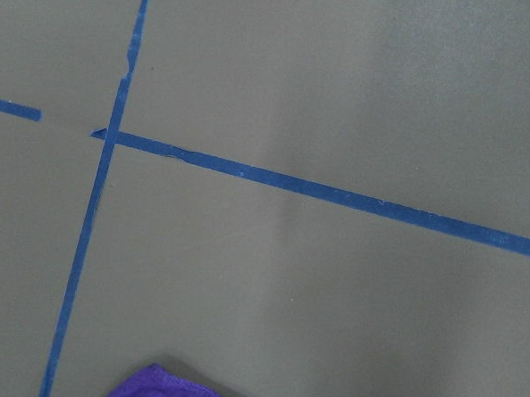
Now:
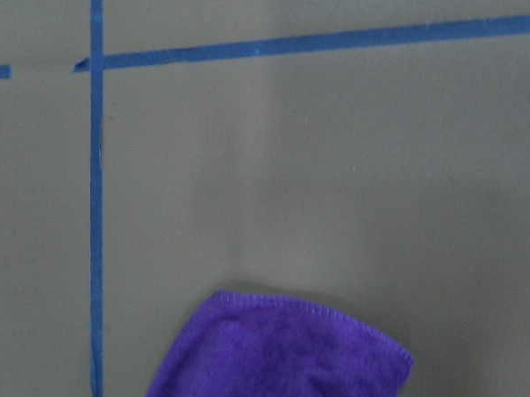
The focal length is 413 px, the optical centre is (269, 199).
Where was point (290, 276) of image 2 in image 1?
[218, 369]
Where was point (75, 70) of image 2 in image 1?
[93, 134]
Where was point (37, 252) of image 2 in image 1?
[24, 275]
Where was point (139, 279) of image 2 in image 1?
[98, 328]
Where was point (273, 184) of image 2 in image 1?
[225, 289]
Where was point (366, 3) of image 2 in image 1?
[341, 165]
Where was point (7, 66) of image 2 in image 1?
[39, 111]
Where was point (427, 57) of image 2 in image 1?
[377, 229]
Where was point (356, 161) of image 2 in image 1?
[296, 294]
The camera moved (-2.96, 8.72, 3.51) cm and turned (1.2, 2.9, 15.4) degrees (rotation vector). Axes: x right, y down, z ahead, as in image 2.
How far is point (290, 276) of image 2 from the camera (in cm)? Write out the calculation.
In image 1: (218, 369)
Lens distortion: small
With the camera's turn undone = (218, 369) rotated by (-1.2, -2.9, -15.4) degrees = (245, 390)
Disparity in y = 390 - 276 = 114 px
Pixels from centre = 390 - 199 = 191 px
Depth = (focal length × move down - pixels from centre × move ahead) / disparity = (413 × 8.72 - 191 × 3.51) / 114 = (3601.36 - 670.41) / 114 = 2930.95 / 114 = 25.7 cm
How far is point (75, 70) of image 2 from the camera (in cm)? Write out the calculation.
In image 1: (93, 134)
Lens distortion: small
With the camera's turn undone = (93, 134) rotated by (-1.2, -2.9, -15.4) degrees = (58, 194)
Disparity in y = 194 - 70 = 124 px
Pixels from centre = 194 - 199 = -5 px
Depth = (focal length × move down - pixels from centre × move ahead) / disparity = (413 × 8.72 - (-5) × 3.51) / 124 = (3601.36 - (-17.55)) / 124 = 3618.91 / 124 = 29.2 cm
